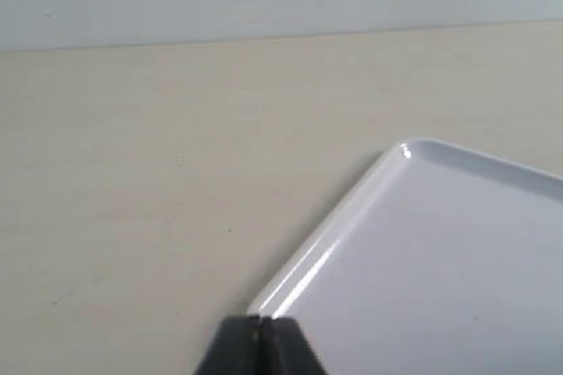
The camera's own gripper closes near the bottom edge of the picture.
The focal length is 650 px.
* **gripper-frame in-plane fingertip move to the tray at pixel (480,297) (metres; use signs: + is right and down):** (0.129, 0.122)
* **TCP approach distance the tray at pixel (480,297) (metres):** 0.238
